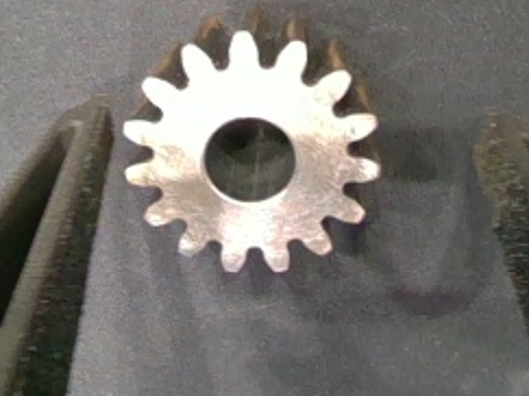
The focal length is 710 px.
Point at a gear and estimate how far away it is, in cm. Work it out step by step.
Pixel: (251, 168)
Edge pixels: (168, 67), (320, 219)
Size in the image = sqrt((320 - 168)**2 + (219 - 67)**2) = 215 px
True size ~ 3.7 cm
Distance = focal length * true size / size in the image = 710 * 3.7 / 215 = 12.2 cm
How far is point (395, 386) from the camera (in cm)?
15.9
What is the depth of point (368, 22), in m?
0.130
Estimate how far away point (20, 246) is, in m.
0.093
